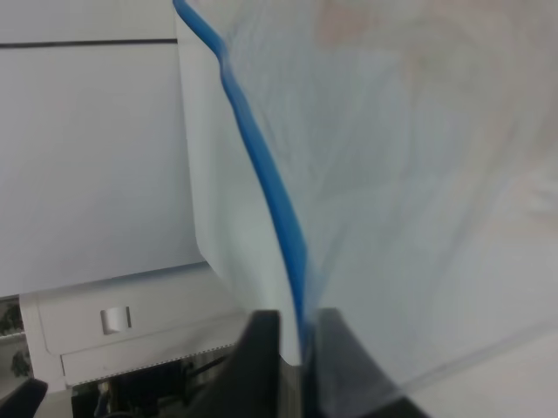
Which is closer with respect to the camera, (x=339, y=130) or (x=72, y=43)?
(x=339, y=130)

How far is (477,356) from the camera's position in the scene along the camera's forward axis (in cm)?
28.5

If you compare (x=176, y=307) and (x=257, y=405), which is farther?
(x=176, y=307)

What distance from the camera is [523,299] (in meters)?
0.259

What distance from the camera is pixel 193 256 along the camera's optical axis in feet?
2.976

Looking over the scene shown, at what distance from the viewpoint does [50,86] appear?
28.23 inches

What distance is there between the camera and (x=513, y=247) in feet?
0.866

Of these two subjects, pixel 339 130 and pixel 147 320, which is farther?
pixel 147 320

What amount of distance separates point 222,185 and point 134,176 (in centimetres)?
18.3

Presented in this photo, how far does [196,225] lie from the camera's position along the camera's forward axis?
0.883 meters

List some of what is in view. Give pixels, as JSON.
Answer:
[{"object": "zipper strip", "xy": [261, 165]}]

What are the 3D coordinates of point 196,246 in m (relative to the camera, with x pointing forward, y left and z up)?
(0.900, 0.138, -0.058)

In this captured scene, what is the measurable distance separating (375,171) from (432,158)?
0.049m

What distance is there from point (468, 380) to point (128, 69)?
2.042 feet

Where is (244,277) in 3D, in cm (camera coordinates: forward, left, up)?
(67.5, 4.2, -8.4)

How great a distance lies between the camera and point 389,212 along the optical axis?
1.085ft

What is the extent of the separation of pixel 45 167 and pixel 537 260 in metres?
0.686

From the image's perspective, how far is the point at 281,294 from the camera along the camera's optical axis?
56.1cm
